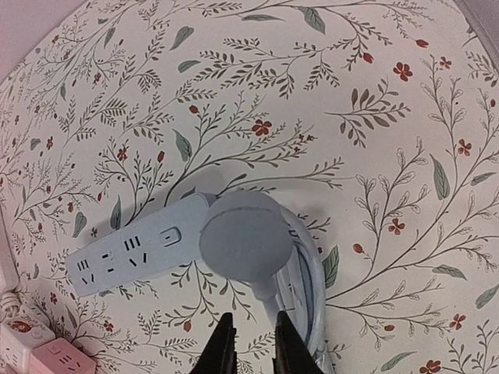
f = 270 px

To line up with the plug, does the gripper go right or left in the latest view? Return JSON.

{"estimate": "left"}

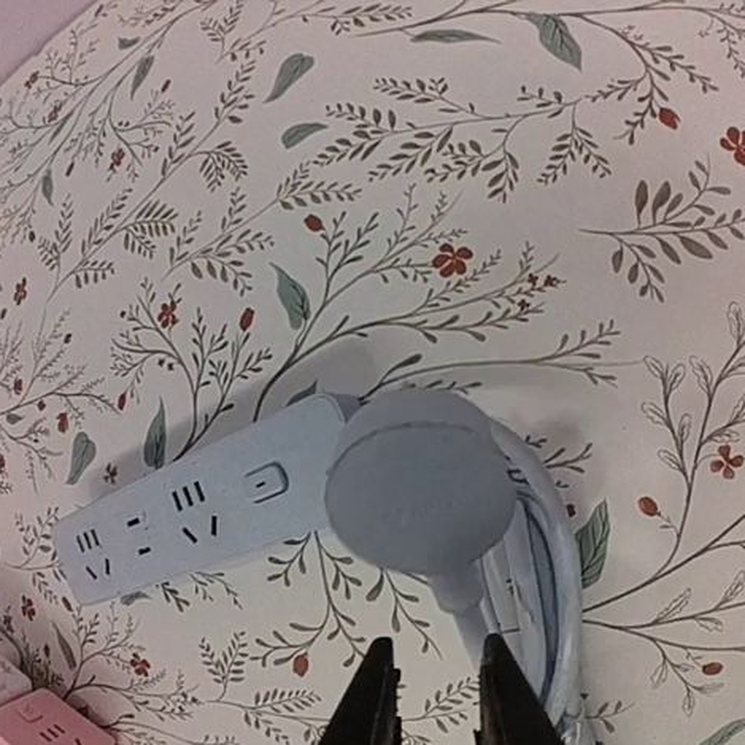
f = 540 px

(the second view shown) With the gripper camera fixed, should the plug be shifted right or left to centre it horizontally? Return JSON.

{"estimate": "right"}

